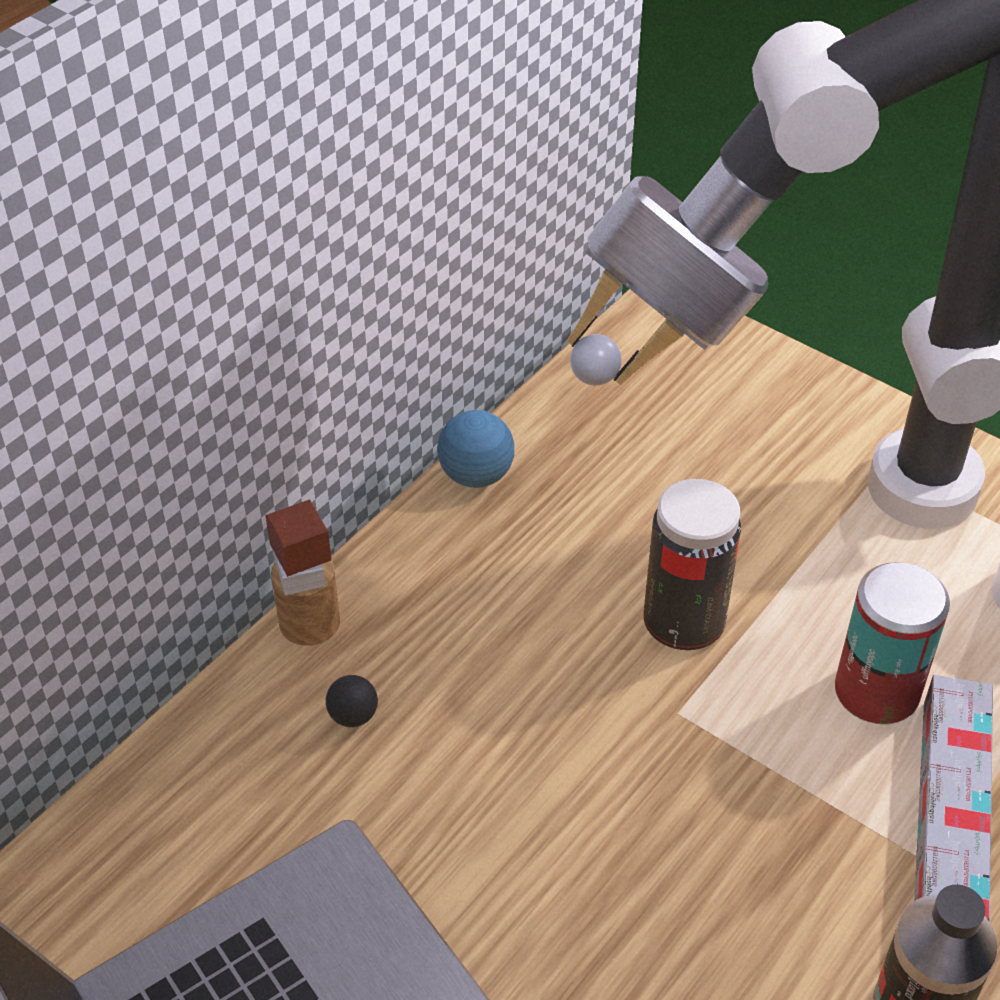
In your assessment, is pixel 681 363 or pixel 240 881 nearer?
pixel 240 881

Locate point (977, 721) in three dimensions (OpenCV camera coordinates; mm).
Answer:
(353, 164, 1227)

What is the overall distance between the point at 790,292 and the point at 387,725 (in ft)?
5.841

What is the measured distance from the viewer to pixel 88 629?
4.028 feet

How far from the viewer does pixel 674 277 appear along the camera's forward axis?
1.211 meters

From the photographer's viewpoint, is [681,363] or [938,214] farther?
[938,214]

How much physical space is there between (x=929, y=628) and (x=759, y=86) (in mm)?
401

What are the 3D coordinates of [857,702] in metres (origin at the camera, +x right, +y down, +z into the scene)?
(0.271, 0.154, 1.259)

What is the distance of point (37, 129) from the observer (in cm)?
95.8

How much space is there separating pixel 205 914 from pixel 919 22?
2.530 ft

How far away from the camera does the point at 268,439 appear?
1302 millimetres

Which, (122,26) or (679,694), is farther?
(679,694)

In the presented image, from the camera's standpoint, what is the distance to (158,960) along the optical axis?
3.701ft

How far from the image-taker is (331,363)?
4.344ft

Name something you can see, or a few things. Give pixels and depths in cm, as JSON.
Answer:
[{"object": "cylinder", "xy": [308, 610], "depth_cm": 128.9}]

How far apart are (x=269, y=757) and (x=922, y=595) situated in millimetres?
498

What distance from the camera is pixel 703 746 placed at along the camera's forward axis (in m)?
1.259

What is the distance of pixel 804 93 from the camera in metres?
1.102
